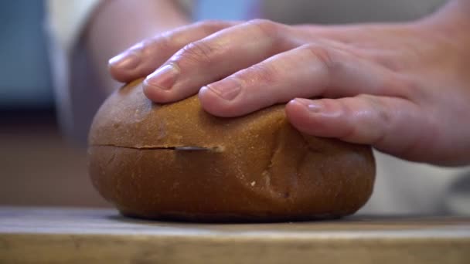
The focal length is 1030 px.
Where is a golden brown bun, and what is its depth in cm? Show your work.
Position in the image: (225, 173)
Endpoints: (90, 147), (371, 184)
Span in the image = sqrt((371 - 90)**2 + (184 - 147)**2) = 283 px
Real span ~ 10.8 cm
Depth = focal length * real span / span in the image = 1030 * 10.8 / 283 = 39.3 cm
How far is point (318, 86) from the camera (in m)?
0.41
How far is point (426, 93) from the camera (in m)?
0.45
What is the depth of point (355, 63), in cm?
42.4
